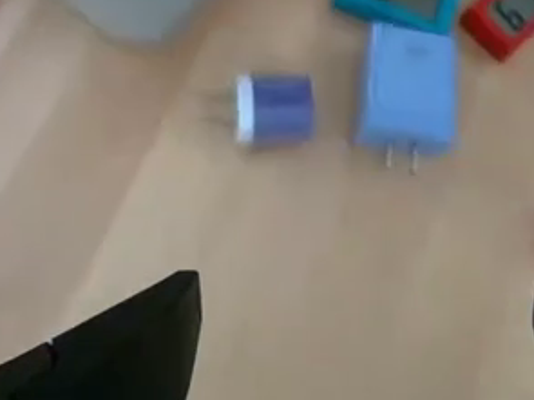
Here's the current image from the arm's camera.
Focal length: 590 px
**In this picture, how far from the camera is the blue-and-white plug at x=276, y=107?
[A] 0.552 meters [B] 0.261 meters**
B

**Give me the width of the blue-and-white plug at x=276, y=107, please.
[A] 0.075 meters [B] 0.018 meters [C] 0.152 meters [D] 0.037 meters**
D

